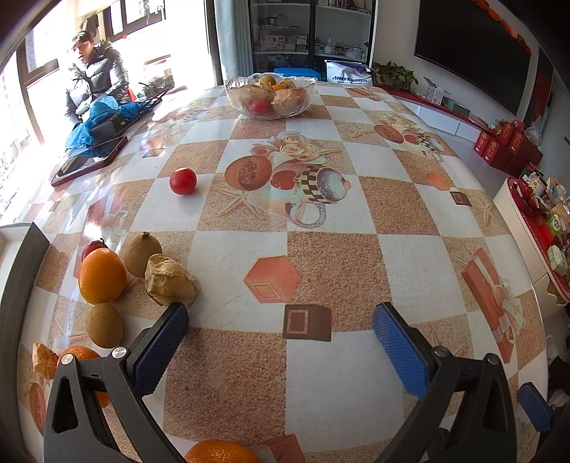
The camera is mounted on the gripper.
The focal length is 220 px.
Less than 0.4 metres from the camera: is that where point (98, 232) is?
Yep
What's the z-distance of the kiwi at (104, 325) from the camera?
About 0.084 metres
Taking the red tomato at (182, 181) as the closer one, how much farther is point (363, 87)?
About 0.231 metres
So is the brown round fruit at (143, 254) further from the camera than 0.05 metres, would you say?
Yep
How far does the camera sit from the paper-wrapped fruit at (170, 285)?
About 0.099 metres
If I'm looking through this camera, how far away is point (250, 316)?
About 0.112 metres
